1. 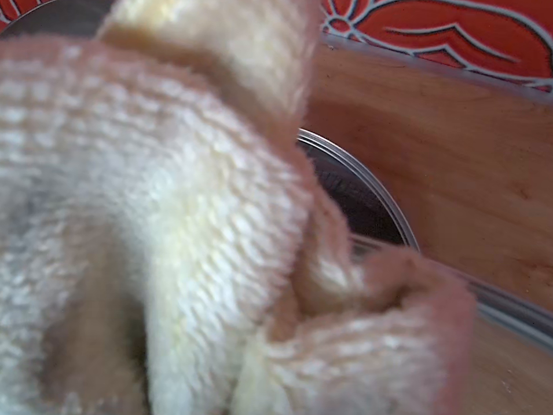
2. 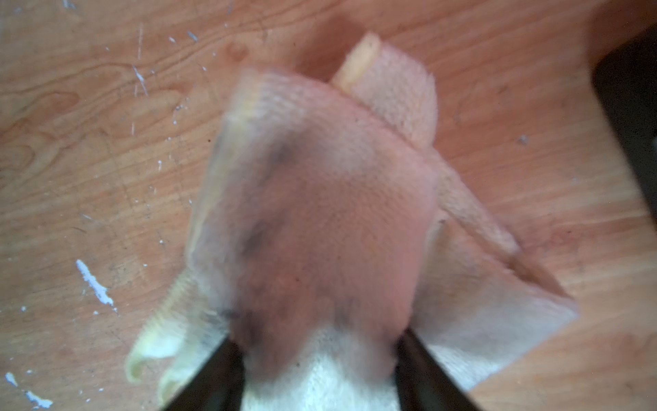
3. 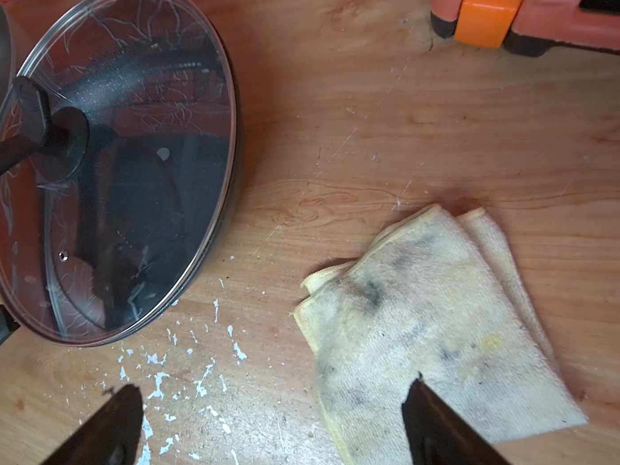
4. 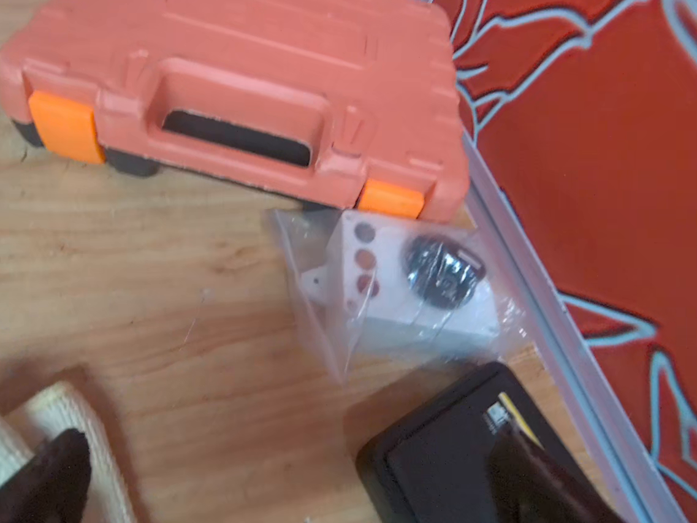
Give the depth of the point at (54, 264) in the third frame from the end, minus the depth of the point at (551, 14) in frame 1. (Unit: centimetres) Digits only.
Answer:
-29.7
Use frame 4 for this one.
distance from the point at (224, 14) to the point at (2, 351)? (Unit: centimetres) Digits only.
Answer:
21.8
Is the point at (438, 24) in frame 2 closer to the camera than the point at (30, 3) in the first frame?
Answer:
Yes
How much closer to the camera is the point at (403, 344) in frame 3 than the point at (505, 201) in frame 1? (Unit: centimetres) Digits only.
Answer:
20.5
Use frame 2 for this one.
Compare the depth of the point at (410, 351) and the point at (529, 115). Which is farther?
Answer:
point at (529, 115)
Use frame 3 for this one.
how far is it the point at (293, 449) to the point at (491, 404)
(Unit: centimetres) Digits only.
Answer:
15.7
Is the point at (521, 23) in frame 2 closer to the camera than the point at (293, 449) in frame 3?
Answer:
Yes
